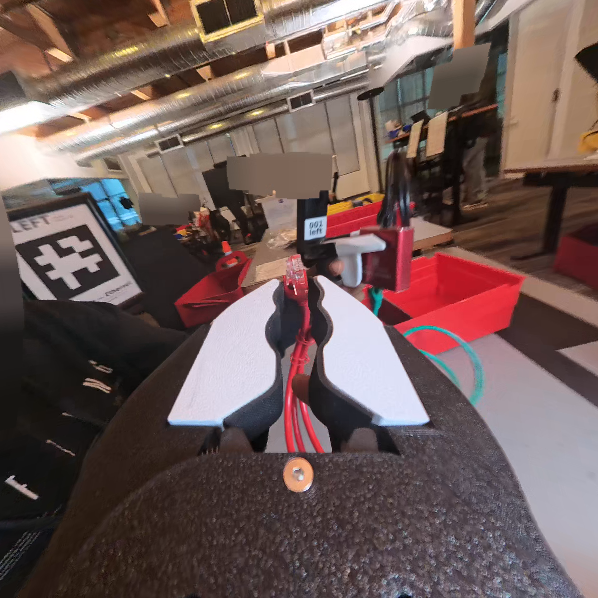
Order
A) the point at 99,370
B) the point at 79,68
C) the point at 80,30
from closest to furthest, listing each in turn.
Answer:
the point at 99,370
the point at 79,68
the point at 80,30

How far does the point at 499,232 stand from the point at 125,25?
5.056 meters

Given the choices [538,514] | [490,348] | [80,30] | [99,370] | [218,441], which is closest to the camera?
[218,441]

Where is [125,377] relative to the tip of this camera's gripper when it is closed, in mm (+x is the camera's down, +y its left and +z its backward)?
(126, 261, -234)

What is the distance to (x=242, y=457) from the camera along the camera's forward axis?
52 mm

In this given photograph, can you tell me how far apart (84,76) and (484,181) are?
505.4 cm

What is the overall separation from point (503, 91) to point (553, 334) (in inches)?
246.76

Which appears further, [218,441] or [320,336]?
[320,336]

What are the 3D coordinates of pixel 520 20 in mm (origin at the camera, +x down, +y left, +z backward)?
(-4284, -3403, -3858)

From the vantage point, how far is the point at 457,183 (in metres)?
3.095

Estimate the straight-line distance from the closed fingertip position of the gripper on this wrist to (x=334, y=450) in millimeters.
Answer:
241

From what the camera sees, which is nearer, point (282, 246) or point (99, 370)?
point (99, 370)

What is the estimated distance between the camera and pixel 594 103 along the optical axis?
3.433 m

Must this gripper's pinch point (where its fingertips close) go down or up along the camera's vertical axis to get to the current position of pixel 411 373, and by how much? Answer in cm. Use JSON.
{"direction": "down", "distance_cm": 3.1}

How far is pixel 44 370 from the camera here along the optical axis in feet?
1.023

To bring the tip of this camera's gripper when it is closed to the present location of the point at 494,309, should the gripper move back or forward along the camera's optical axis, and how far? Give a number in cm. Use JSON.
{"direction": "forward", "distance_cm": 28.7}

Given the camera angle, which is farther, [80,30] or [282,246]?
[80,30]

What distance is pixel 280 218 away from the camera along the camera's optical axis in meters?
1.586

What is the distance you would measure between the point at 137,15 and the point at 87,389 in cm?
474.2

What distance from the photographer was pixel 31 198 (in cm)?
413.7

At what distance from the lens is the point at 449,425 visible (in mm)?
62

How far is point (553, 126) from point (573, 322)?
5386mm

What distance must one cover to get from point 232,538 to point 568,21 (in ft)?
19.721

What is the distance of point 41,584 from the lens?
1.58 inches

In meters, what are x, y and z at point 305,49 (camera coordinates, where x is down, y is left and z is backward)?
(-4.467, -0.120, -4.489)

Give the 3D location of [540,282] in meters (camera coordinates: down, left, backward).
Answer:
(-0.037, -0.542, -0.564)

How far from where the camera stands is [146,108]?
4457 millimetres
